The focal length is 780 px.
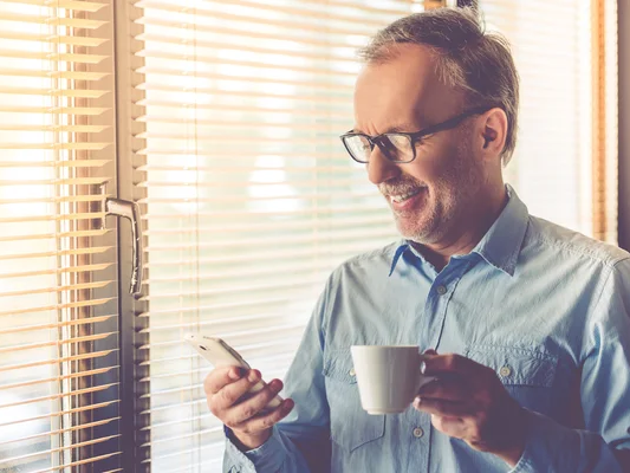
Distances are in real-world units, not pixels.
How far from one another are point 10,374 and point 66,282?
0.67 feet

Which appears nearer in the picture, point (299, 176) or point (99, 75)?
point (99, 75)

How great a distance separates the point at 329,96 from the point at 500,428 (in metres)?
1.14

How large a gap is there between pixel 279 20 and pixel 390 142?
1.98 ft

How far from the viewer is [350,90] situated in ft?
6.69

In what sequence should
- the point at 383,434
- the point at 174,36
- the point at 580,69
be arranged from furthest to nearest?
1. the point at 580,69
2. the point at 174,36
3. the point at 383,434

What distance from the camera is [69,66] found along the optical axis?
1539mm

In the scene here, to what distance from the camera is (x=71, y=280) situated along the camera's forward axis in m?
1.58

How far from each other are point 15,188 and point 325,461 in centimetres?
79

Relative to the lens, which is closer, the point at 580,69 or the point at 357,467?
the point at 357,467

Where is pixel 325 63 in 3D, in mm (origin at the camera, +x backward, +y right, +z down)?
(-1974, 27, -437)

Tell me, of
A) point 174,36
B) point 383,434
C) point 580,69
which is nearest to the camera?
point 383,434

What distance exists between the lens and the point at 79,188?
1572mm

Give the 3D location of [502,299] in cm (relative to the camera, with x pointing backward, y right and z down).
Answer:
(-136, 33, 11)

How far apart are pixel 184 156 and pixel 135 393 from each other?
20.3 inches

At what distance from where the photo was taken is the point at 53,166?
148 cm

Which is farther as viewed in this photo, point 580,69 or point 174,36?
point 580,69

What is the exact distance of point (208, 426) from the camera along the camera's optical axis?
1.77m

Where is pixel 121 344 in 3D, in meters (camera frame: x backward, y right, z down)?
(-1.63, -0.40, 0.22)

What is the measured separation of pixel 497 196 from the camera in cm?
148

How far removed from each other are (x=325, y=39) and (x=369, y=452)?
3.48 feet

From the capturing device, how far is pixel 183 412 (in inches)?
67.6

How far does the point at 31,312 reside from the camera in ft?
4.89
